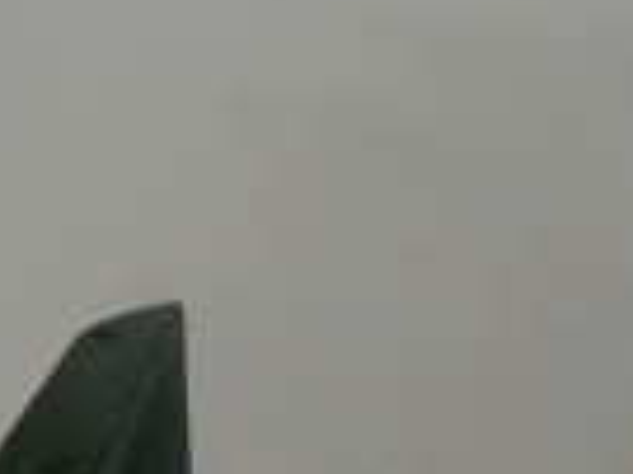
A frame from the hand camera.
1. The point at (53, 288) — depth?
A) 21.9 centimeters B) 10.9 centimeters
A) 21.9 centimeters
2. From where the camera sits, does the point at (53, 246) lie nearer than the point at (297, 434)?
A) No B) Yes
A) No
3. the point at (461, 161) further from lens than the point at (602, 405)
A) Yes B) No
A) Yes
